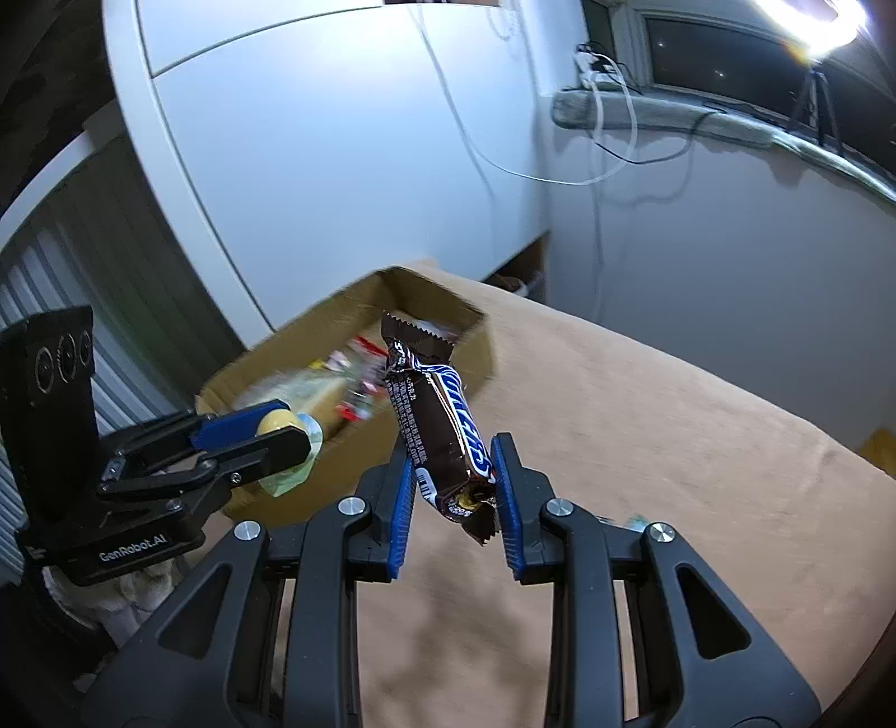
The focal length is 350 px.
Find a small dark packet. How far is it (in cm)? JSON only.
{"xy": [449, 456], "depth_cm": 9.8}
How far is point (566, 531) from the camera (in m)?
0.068
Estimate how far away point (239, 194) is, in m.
0.295
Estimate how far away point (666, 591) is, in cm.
4.6
